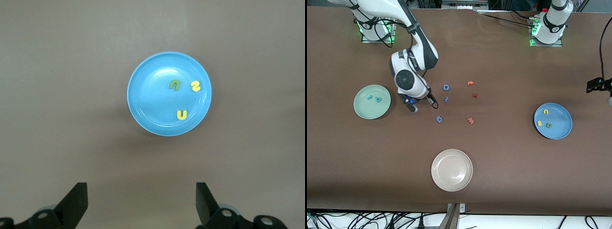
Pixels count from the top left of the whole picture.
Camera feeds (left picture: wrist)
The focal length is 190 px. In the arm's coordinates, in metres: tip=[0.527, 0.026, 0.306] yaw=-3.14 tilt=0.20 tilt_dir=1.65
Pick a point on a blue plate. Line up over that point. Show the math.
Blue plate: at (148, 107)
Where the gripper would land: (147, 107)
Error right in the image: about 0.001 m
Error up in the image: about 0.001 m
Image right, in the arm's axes = (cos(yaw), sin(yaw)) = (cos(-3.14), sin(-3.14)) = (-1.000, -0.002)
Image up, in the arm's axes = (-sin(yaw), cos(yaw)) = (0.002, -1.000)
Move = error right * image right + error up * image up = 0.001 * (-1.000, -0.002) + 0.001 * (0.002, -1.000) = (-0.001, -0.001) m
Goal = tip + move = (0.527, 0.026) + (-0.001, -0.001) = (0.526, 0.025) m
Length of the move = sqrt((-0.001)^2 + (-0.001)^2) = 0.001 m
Lined up before moving (within 0.02 m)? 0.001 < 0.02, so yes
